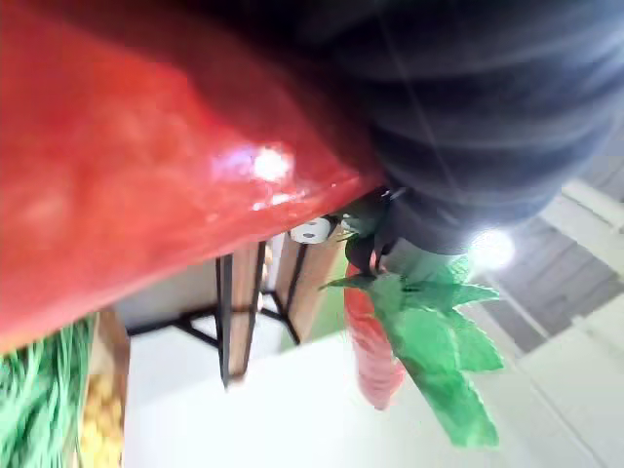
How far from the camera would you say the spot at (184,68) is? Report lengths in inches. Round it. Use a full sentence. The range from the camera to the spot at (184,68) is 3 in.
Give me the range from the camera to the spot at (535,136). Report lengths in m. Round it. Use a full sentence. The depth of the spot at (535,136) is 0.07 m.
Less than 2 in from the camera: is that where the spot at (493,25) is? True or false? False
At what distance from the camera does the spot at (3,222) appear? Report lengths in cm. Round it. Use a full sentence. The spot at (3,222) sits 6 cm from the camera.
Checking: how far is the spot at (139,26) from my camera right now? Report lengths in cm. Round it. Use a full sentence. In this image, the depth of the spot at (139,26) is roughly 8 cm.
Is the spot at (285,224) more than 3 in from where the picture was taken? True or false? True
